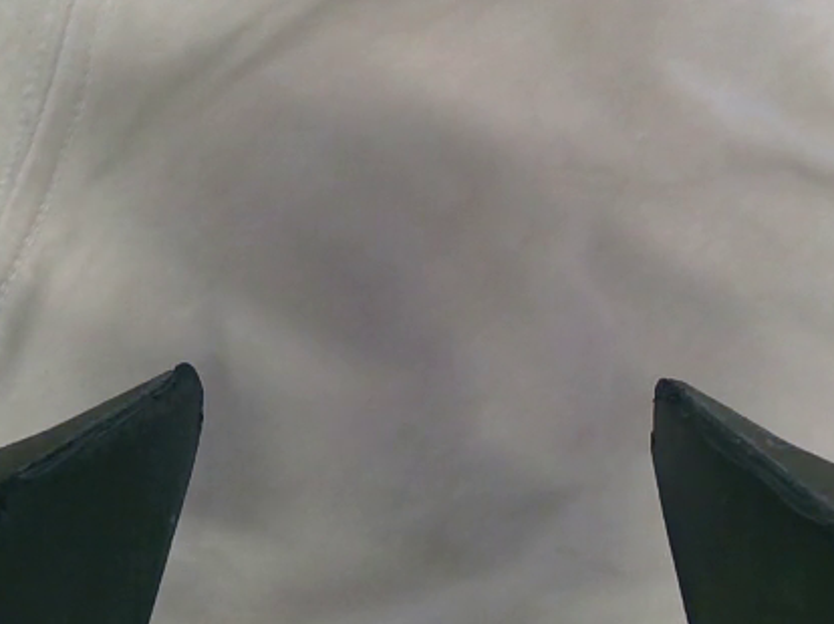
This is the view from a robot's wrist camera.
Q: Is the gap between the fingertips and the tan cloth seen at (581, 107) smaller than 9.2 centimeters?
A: Yes
